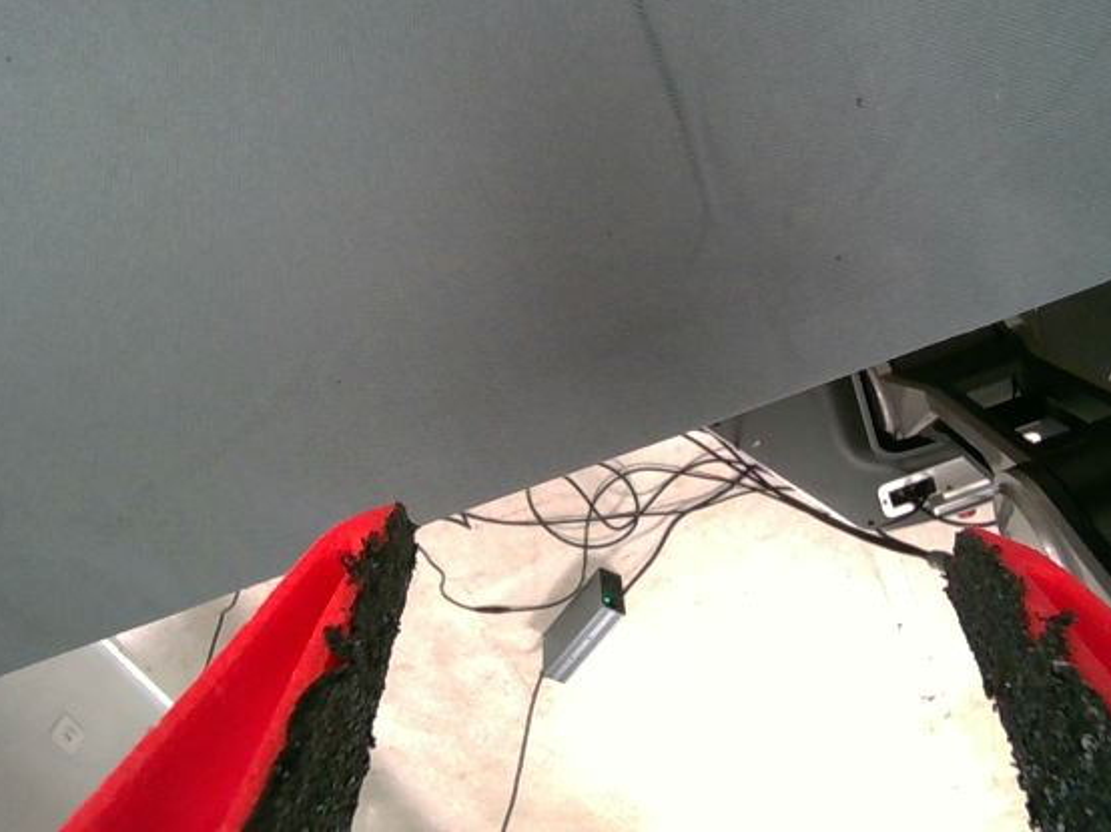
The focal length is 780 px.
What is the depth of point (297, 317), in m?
0.225
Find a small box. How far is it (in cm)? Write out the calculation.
Position in the image: (580, 626)
Endpoints: (563, 611), (600, 642)
Size in pixels = sqrt((600 - 563)**2 + (642 - 611)**2) = 48 px
Real size ~ 8.0 cm
Distance = focal length * real size / size in pixels = 780 * 8.0 / 48 = 130.0 cm
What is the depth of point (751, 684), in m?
1.402
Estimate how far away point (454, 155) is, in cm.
20.9
